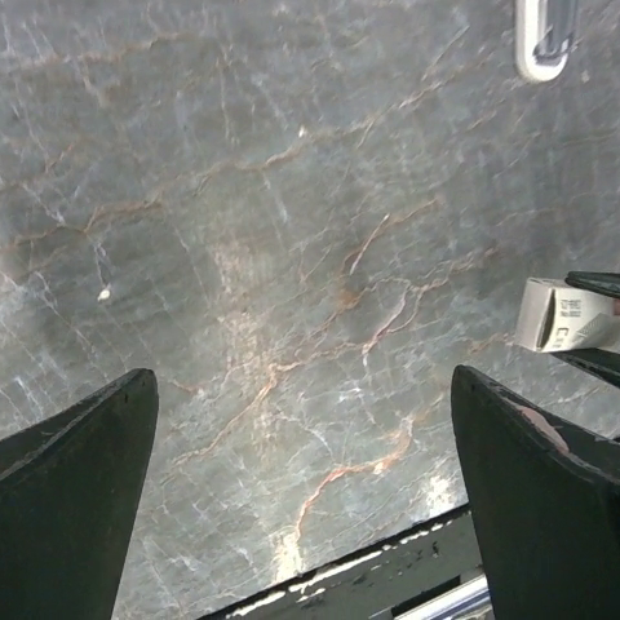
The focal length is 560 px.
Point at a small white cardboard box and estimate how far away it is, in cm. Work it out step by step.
Location: (571, 319)
Endpoints: (563, 350), (578, 290)
Apparent size = √((578 - 563)² + (350 - 290)²) = 62 px
Actual size ≈ 2.7 cm
Depth = focal length × actual size / apparent size = 560 × 2.7 / 62 = 24.4 cm
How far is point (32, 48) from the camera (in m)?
0.192
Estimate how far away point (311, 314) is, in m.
0.255
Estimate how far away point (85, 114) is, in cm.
20.3
